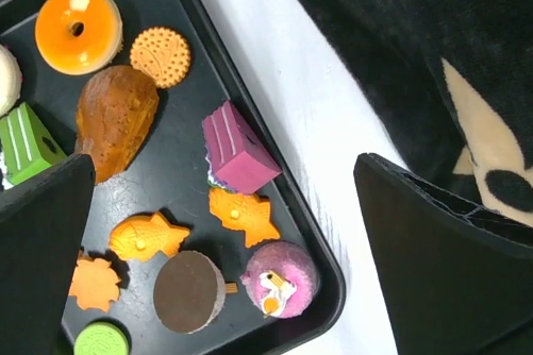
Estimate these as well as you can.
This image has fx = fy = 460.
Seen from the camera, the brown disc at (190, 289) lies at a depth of 336 mm.
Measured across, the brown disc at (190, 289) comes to 57 mm.
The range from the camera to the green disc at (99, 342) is 367 mm.
